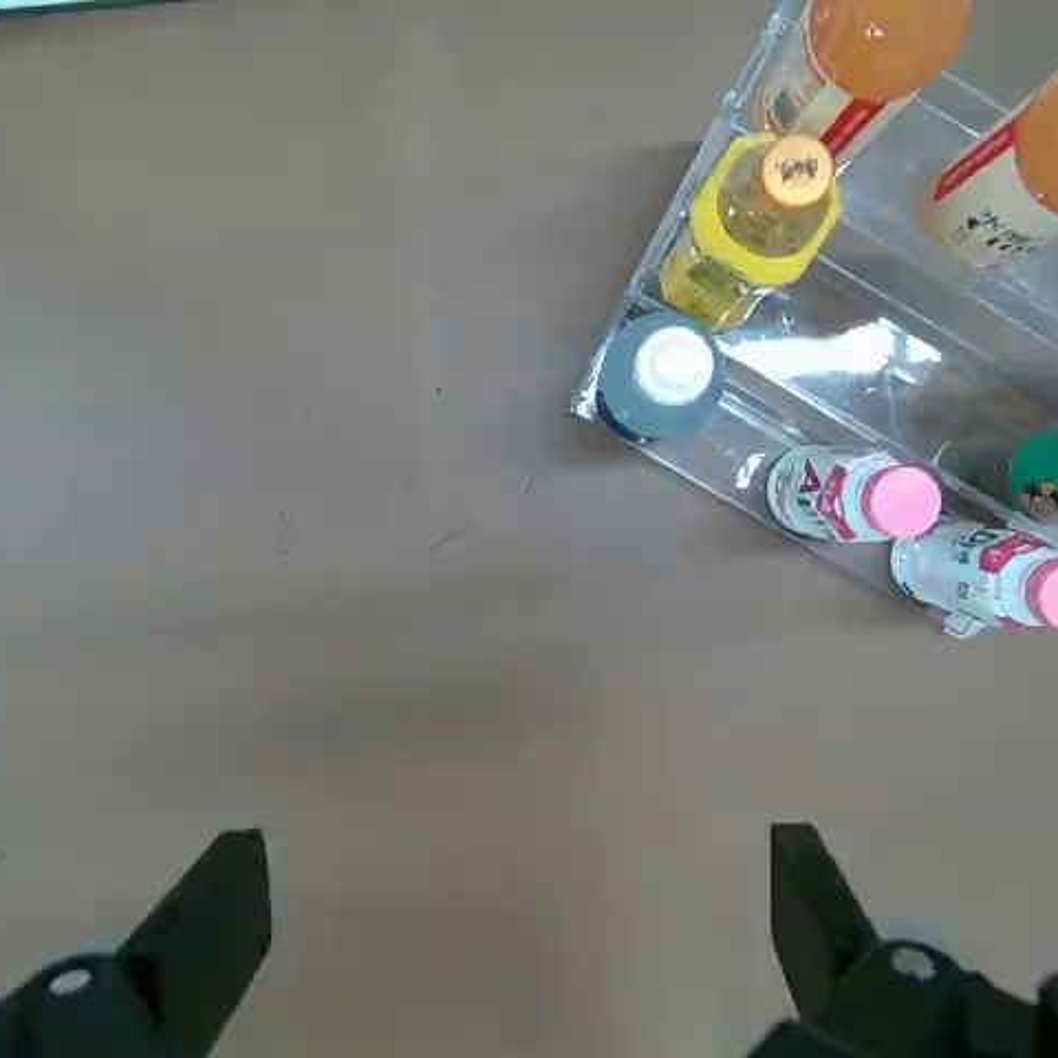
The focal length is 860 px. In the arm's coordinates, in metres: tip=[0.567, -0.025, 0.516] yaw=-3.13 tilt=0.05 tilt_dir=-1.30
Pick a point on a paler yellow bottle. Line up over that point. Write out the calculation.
Paler yellow bottle: at (763, 214)
Going straight down, the gripper lands at: (573, 557)
Offset right in the picture ≈ 0.086 m
Offset up in the picture ≈ 0.172 m
Picture right, in the arm's axes = (cos(yaw), sin(yaw)) = (cos(-3.13), sin(-3.13)) = (-1.000, -0.012)
Picture up, in the arm's axes = (-sin(yaw), cos(yaw)) = (0.012, -1.000)
Move = offset right × picture right + offset up × picture up = 0.086 × (-1.000, -0.012) + 0.172 × (0.012, -1.000) = (-0.084, -0.173) m
Goal = tip + move = (0.567, -0.025) + (-0.084, -0.173) = (0.483, -0.198) m
Distance to move = √((-0.084)² + (-0.173)²) = 0.192 m
Lined up already (within 0.02 m)? 0.192 ≥ 0.02, so no
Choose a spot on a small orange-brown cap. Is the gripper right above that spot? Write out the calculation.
Small orange-brown cap: at (799, 166)
Going straight down, the gripper lands at: (573, 557)
Offset right in the picture ≈ 0.097 m
Offset up in the picture ≈ 0.186 m
Picture right, in the arm's axes = (cos(yaw), sin(yaw)) = (cos(-3.13), sin(-3.13)) = (-1.000, -0.012)
Picture up, in the arm's axes = (-sin(yaw), cos(yaw)) = (0.012, -1.000)
Move = offset right × picture right + offset up × picture up = 0.097 × (-1.000, -0.012) + 0.186 × (0.012, -1.000) = (-0.095, -0.187) m
Goal = tip + move = (0.567, -0.025) + (-0.095, -0.187) = (0.472, -0.212) m
Distance to move = √((-0.095)² + (-0.187)²) = 0.210 m
Lined up (within 0.02 m)? 0.210 ≥ 0.02, so no
